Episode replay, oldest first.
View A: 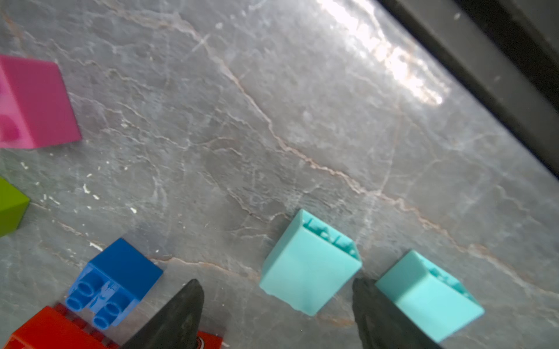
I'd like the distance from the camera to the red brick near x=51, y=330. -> 5.3 inches.
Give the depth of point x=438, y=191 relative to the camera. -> 3.3 inches.
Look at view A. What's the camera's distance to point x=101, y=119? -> 3.6 inches.
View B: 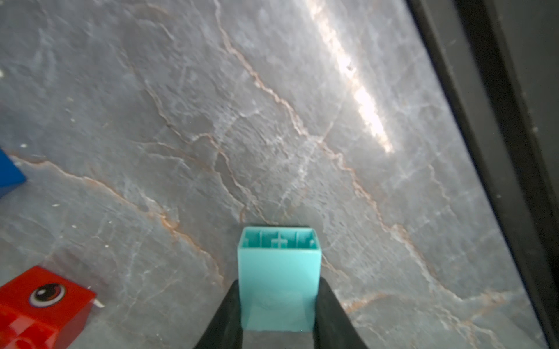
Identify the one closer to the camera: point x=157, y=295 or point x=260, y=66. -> Point x=260, y=66.
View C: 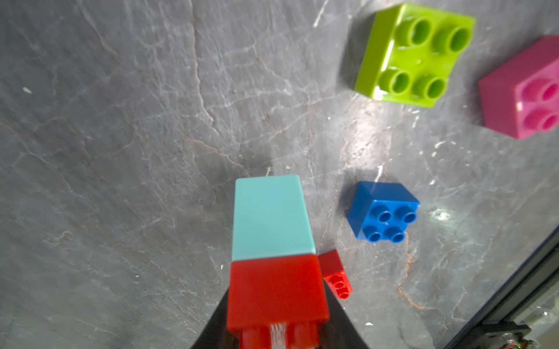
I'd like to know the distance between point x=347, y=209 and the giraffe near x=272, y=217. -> 3.1 inches.
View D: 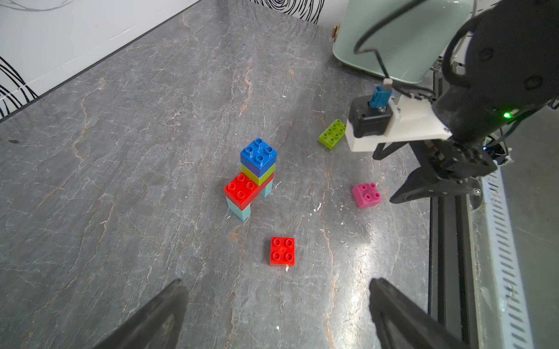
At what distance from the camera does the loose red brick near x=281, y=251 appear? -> 10.0 inches.
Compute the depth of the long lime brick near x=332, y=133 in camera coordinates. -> 14.9 inches.
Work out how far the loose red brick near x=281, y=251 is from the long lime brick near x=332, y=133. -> 9.1 inches.
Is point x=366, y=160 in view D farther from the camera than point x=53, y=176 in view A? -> Yes.
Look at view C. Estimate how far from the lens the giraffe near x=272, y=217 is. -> 3.4 inches.
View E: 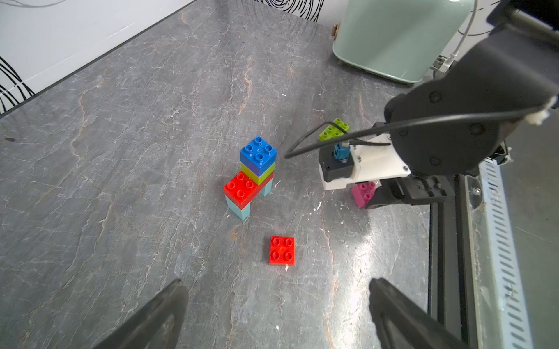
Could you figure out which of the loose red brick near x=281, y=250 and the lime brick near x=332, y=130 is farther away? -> The lime brick.
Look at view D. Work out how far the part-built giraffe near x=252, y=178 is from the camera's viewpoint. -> 9.7 inches.
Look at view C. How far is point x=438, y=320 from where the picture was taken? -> 9.7 inches.
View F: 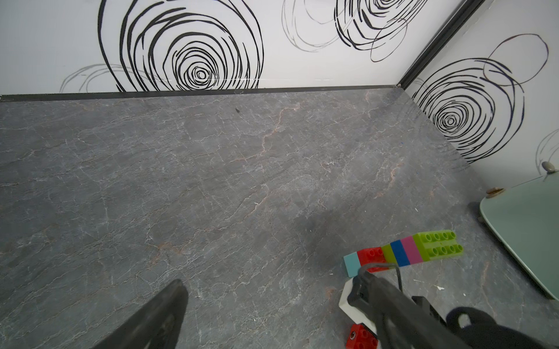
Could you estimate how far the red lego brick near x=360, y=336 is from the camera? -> 10.6 inches.
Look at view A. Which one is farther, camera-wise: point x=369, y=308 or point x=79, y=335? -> Point x=79, y=335.
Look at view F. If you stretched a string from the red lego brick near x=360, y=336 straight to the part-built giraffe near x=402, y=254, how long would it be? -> 4.8 inches.
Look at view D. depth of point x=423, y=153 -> 8.4 inches.
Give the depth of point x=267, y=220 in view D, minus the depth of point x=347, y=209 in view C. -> 5.8 inches.
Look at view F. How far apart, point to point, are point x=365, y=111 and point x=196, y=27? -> 18.9 inches.
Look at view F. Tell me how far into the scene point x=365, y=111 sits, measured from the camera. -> 23.2 inches.
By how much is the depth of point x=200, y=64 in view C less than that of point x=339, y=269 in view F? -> 9.4 inches.
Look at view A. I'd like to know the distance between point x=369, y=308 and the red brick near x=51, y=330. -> 8.1 inches.
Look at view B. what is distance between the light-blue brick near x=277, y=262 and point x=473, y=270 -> 3.8 inches.
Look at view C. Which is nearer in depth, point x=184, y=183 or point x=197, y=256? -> Point x=184, y=183.
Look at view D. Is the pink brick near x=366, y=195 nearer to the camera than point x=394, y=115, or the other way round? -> Point x=394, y=115.
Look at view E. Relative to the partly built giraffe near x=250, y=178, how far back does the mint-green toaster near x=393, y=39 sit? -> 6.4 inches.
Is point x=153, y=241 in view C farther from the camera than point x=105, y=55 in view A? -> Yes.
